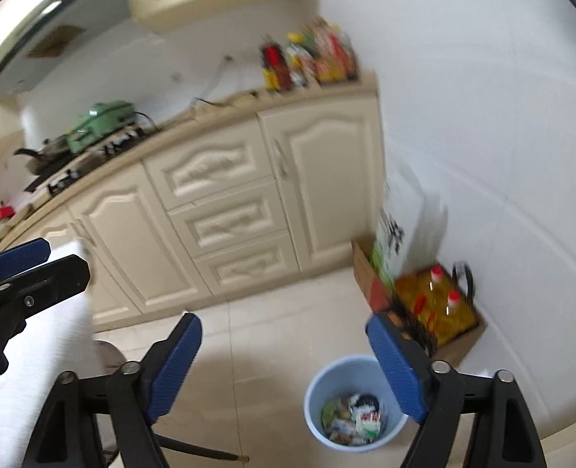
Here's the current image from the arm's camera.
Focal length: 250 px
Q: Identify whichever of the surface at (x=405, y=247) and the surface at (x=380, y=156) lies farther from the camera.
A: The surface at (x=380, y=156), I'd say.
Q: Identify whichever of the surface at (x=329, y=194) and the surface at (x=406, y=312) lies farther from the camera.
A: The surface at (x=329, y=194), I'd say.
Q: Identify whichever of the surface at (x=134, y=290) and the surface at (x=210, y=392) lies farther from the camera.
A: The surface at (x=134, y=290), I'd say.
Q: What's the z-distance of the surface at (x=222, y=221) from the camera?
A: Roughly 86.2 centimeters.
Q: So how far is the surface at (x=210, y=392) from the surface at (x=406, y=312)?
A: It comes to 71.3 centimeters.
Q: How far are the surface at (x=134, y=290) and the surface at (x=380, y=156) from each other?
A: That's roughly 114.1 centimeters.
